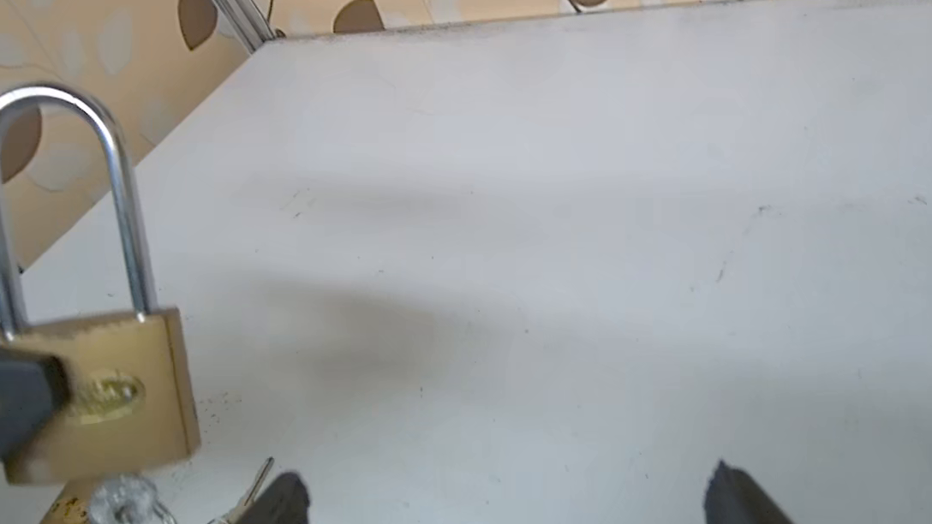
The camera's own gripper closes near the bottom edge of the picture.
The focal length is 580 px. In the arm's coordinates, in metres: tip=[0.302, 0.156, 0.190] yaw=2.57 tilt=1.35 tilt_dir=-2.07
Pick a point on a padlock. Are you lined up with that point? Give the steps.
Padlock: pixel (114, 390)
Where the gripper would land if it went straight down: below the picture
Error right in the picture ≈ -0.132 m
Error up in the picture ≈ 0.057 m
Picture right, in the arm's axes = (cos(yaw), sin(yaw)) = (cos(2.57), sin(2.57)) = (-0.841, 0.541)
Picture up, in the arm's axes = (-sin(yaw), cos(yaw)) = (-0.541, -0.841)
Move = error right × picture right + error up × picture up = -0.132 × (-0.841, 0.541) + 0.057 × (-0.541, -0.841) = (0.080, -0.119) m
New position = tip + move = (0.302, 0.156) + (0.080, -0.119) = (0.382, 0.037) m
Distance to move = √(0.080² + (-0.119)²) = 0.143 m
Lined up (within 0.02 m)? 0.143 ≥ 0.02, so no
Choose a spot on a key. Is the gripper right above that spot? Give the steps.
Key: pixel (123, 499)
Where the gripper would land if it went straight down: below the picture
Error right in the picture ≈ -0.145 m
Error up in the picture ≈ 0.041 m
Picture right, in the arm's axes = (cos(yaw), sin(yaw)) = (cos(2.57), sin(2.57)) = (-0.841, 0.541)
Picture up, in the arm's axes = (-sin(yaw), cos(yaw)) = (-0.541, -0.841)
Move = error right × picture right + error up × picture up = -0.145 × (-0.841, 0.541) + 0.041 × (-0.541, -0.841) = (0.100, -0.113) m
New position = tip + move = (0.302, 0.156) + (0.100, -0.113) = (0.402, 0.043) m
Distance to move = √(0.100² + (-0.113)²) = 0.151 m
Lined up (within 0.02 m)? 0.151 ≥ 0.02, so no
